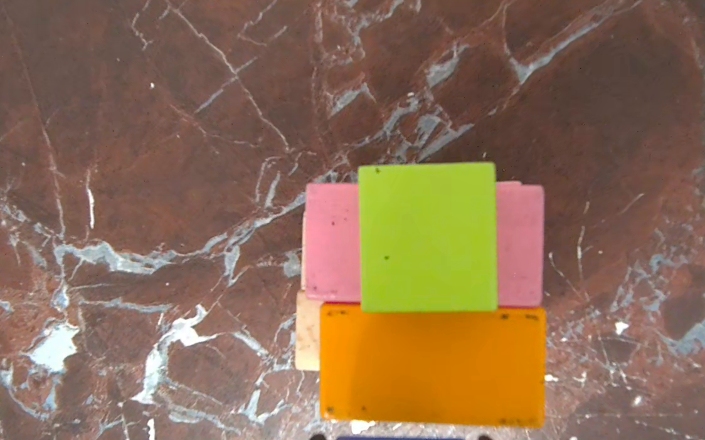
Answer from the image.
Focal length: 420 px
**Question:** How far away from the viewer does the spot at pixel <105, 211> sit? Roughly is fine.
**Answer:** roughly 17 centimetres

**Question:** If you measured straight from the spot at pixel <5, 104> to the spot at pixel <114, 39> with a ruler, what would you get? Roughly is fine.
**Answer:** roughly 5 centimetres

**Question:** Can you see whether the spot at pixel <5, 104> or the spot at pixel <466, 91> is farther from the camera?
**Answer:** the spot at pixel <5, 104>

**Question:** Looking at this photo, is the spot at pixel <515, 310> farther from the camera than the spot at pixel <287, 430>?
**Answer:** no

**Question:** Range to the spot at pixel <114, 39>? Roughly is fine.
**Answer:** roughly 17 centimetres

**Question:** How far into the scene is the spot at pixel <30, 271>, counting from the camera? Roughly is fine.
**Answer:** roughly 17 centimetres

**Question:** Give the 3D distance separating the spot at pixel <105, 211> and the spot at pixel <30, 271>. Roughly is fine.
**Answer:** roughly 4 centimetres

**Question:** I'd like to know the distance between the spot at pixel <466, 91> and the spot at pixel <287, 430>. Roughly is fine.
**Answer:** roughly 13 centimetres

